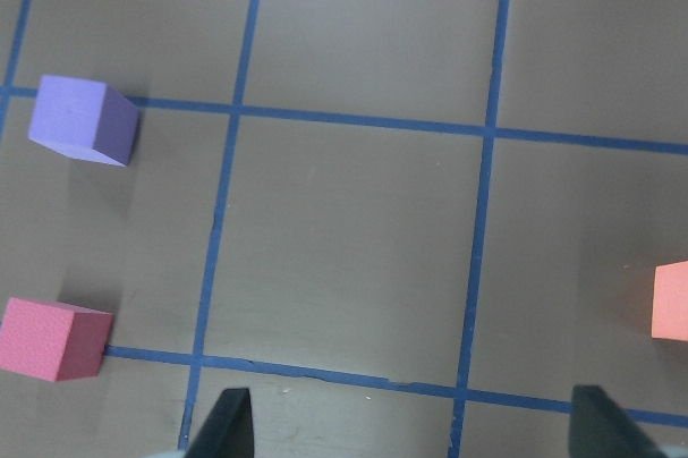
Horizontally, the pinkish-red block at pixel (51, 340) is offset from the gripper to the left.
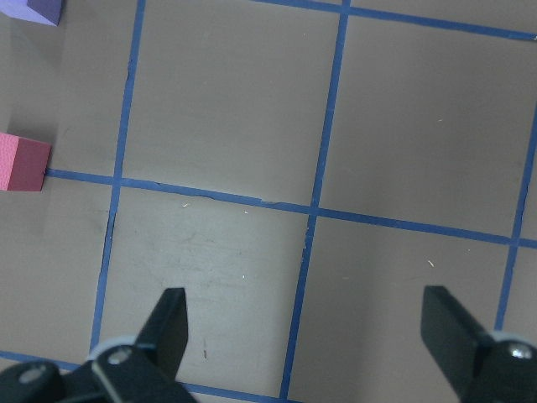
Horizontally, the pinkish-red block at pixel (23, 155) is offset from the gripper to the left.
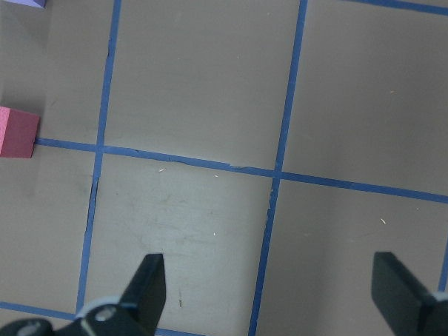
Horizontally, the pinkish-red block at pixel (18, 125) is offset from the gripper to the left.
